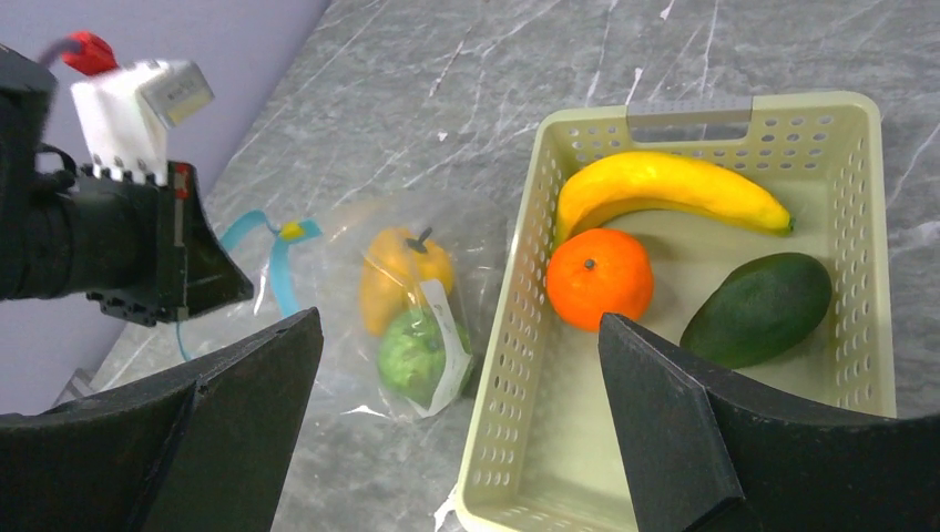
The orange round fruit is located 7.4 inches from the end effector's fingertips.
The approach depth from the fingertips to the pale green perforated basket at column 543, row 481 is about 0.9 inches.
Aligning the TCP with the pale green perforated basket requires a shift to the right.
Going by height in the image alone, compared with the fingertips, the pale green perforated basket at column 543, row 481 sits lower.
